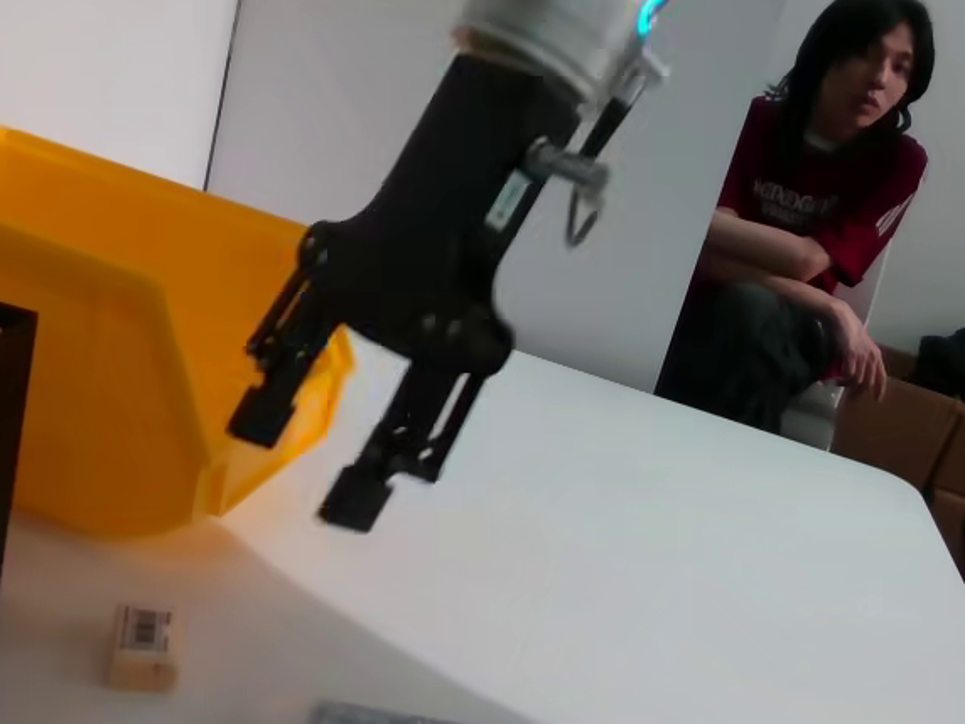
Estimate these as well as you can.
Q: Should someone behind the camera, looking the same way, grab the eraser with their right or left hand if they want to reach across their body?
A: right
Q: If the eraser were pushed a little toward the right edge of the frame, would it get farther from the centre?
A: no
